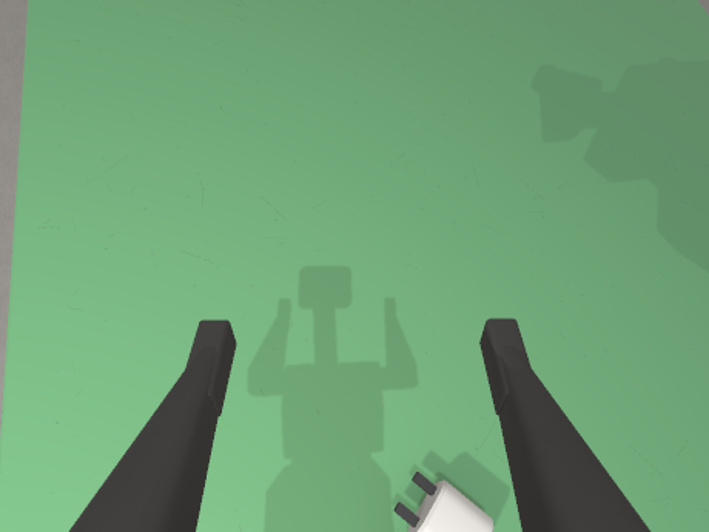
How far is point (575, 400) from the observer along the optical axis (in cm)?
37.5

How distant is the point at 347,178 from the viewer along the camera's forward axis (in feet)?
1.363

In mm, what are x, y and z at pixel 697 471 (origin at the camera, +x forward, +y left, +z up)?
(373, -270, -162)

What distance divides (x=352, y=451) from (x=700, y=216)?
0.441m

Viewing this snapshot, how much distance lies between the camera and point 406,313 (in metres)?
0.374

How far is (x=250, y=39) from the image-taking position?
45.8 centimetres

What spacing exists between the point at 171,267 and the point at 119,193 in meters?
0.075

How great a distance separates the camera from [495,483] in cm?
33.5

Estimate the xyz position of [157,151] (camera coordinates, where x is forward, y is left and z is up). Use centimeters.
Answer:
(38.5, 16.1, 9.4)

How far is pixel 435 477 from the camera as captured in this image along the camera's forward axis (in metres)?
0.328

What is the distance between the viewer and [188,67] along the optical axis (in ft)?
1.403

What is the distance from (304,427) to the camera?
32.3 cm

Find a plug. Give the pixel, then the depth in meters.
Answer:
(447, 528), 0.293 meters
